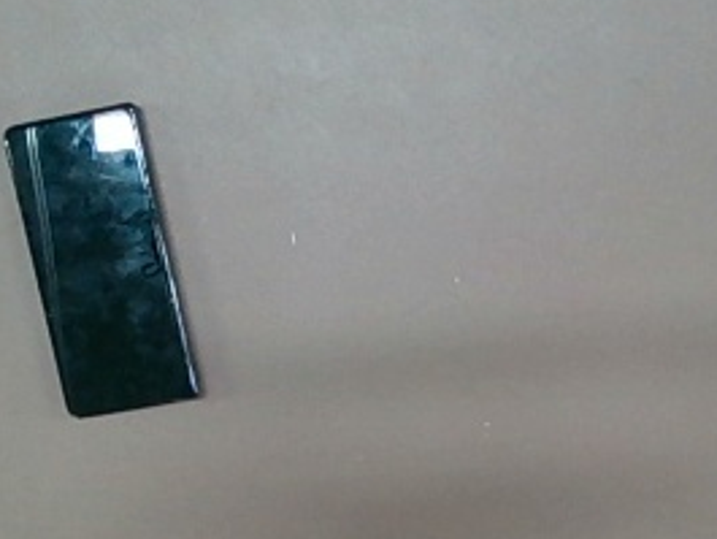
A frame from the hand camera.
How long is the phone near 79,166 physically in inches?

6.2

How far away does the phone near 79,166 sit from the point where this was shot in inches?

21.5

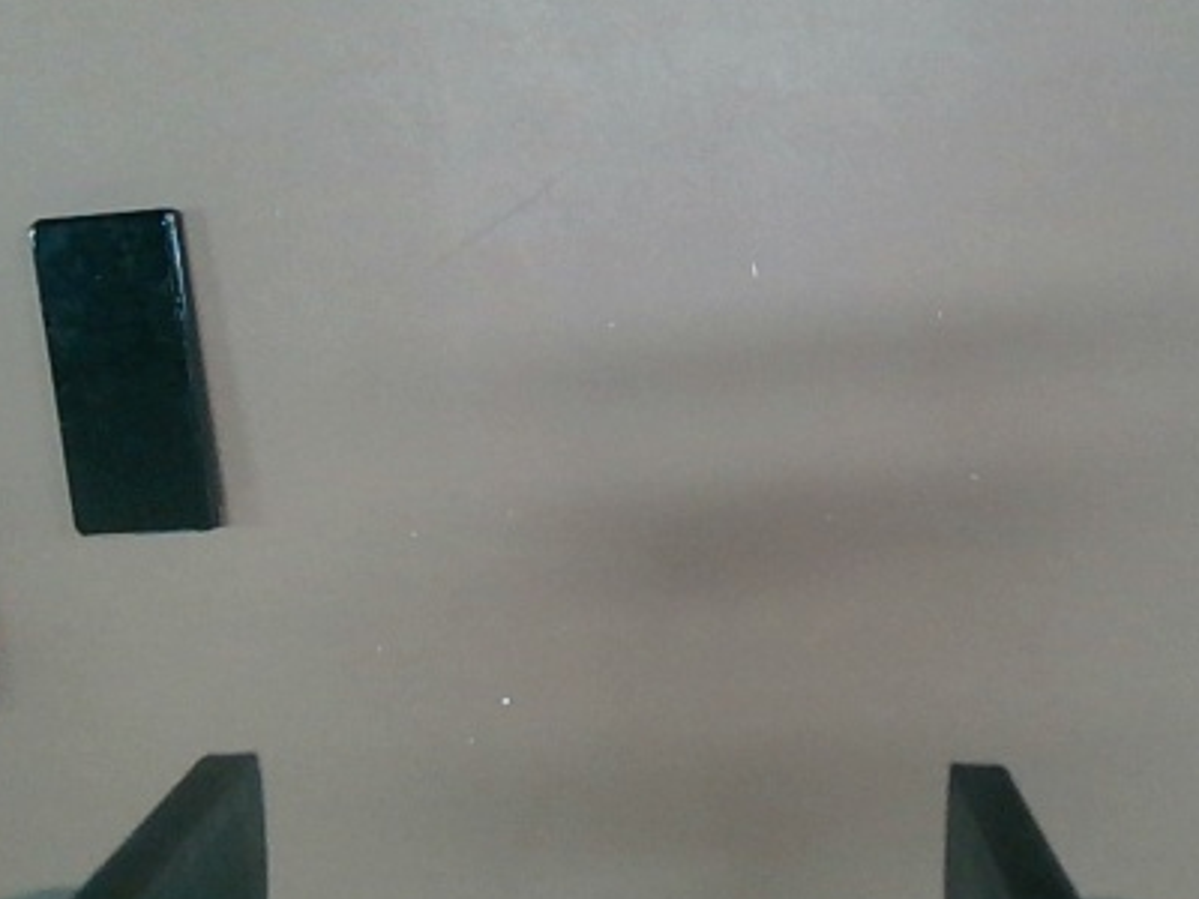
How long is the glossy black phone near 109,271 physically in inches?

6.1

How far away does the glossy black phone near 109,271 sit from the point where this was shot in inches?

21.9

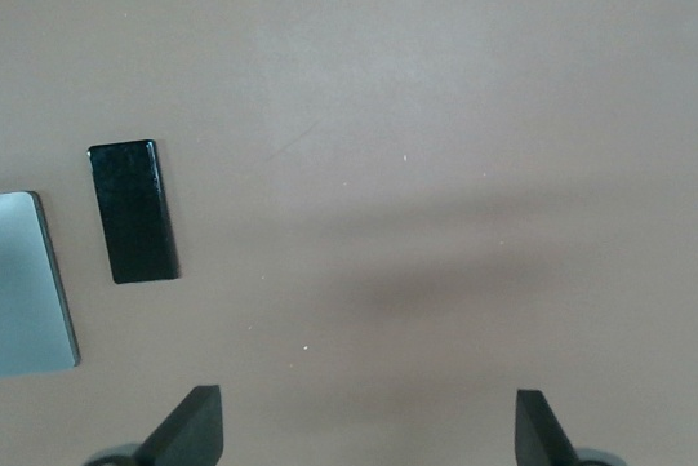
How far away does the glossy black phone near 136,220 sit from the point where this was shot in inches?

21.9

